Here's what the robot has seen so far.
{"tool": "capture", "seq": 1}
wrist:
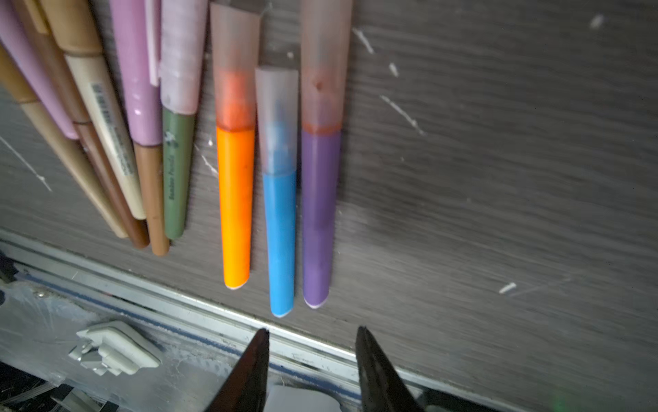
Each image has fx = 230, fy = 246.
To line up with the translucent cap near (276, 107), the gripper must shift left.
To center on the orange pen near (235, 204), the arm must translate left.
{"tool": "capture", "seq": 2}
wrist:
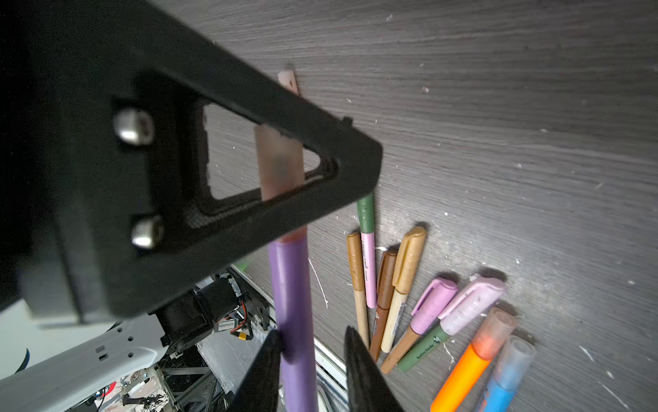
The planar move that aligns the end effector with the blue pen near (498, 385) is 13.6 centimetres to the right and 9.6 centimetres down.
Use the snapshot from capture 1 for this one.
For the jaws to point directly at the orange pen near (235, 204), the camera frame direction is up.
